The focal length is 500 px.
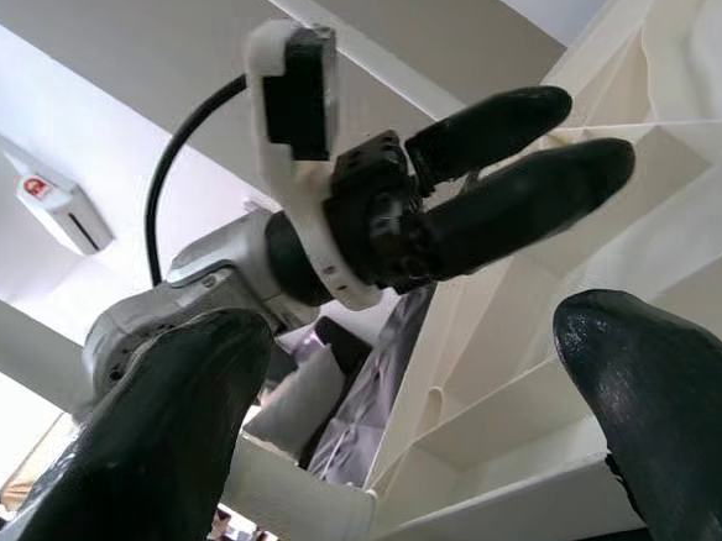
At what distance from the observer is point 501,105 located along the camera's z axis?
0.713 ft

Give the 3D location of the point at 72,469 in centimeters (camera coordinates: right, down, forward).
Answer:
(-3.4, 2.3, 5.9)

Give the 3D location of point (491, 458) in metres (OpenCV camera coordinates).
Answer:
(0.066, 0.095, 0.250)

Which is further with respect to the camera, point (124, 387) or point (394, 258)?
point (394, 258)

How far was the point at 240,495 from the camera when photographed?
11.92 inches

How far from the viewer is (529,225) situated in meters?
0.15

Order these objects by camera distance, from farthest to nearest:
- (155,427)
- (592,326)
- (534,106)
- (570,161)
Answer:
(534,106) → (570,161) → (592,326) → (155,427)

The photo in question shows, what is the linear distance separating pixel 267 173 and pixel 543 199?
0.09 m

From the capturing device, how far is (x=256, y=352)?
3.73 inches

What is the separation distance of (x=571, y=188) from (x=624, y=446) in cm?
9.4

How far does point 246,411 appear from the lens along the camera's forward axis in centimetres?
9.2

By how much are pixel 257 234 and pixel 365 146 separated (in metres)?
0.06

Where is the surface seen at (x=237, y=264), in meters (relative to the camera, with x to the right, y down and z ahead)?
(-0.053, -0.002, 0.218)

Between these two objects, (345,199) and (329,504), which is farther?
(329,504)

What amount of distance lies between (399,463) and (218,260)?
16.3 centimetres

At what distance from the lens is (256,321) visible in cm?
9.7

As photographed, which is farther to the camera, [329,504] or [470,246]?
[329,504]

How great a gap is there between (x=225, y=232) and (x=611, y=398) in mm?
185

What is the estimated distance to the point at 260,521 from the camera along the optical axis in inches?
12.13

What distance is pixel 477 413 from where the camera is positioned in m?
0.23

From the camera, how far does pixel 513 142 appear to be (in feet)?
0.73

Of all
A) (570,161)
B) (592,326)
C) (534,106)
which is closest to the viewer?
(592,326)
